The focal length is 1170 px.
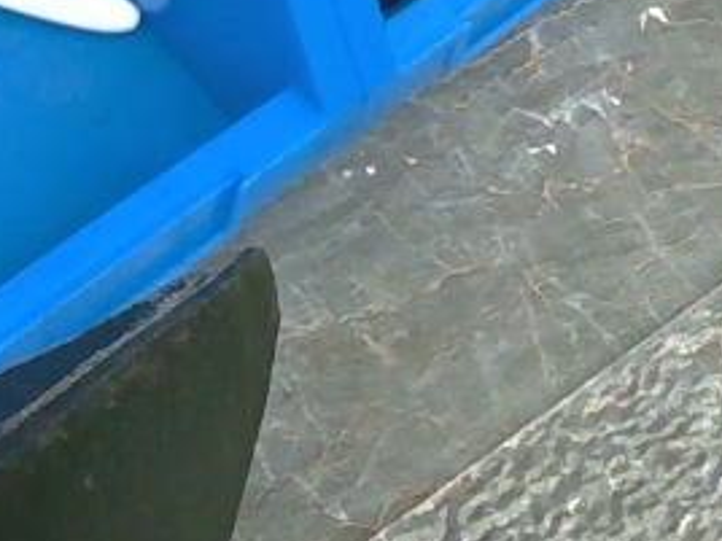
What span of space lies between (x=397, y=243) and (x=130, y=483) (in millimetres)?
254

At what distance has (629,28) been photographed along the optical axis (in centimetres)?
40.4

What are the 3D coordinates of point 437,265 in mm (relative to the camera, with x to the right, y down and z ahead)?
(25, -2, 365)

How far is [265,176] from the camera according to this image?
311 millimetres

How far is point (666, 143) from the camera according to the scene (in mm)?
390

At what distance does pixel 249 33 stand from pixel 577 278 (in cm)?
12.9

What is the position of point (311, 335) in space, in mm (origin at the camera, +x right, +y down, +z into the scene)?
(-12, 18, 353)

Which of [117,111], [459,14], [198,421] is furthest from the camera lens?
[117,111]

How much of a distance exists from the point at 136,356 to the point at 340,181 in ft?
0.845

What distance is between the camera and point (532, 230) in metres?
0.372

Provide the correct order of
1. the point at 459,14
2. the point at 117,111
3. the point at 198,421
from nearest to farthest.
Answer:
the point at 198,421, the point at 459,14, the point at 117,111

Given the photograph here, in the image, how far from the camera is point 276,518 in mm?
336

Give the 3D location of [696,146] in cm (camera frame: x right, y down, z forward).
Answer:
(11.6, -4.2, 39.1)

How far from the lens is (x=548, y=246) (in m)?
0.372

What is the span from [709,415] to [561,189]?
8.7 centimetres

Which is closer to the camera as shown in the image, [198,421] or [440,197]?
[198,421]

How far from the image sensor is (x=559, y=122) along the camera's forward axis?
387 mm

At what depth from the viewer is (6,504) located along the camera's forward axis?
94mm

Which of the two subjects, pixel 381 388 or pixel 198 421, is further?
pixel 381 388

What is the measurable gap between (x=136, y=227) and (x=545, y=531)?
144mm

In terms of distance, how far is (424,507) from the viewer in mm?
340

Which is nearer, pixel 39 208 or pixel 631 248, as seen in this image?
pixel 39 208

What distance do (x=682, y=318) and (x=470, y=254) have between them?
0.072 metres
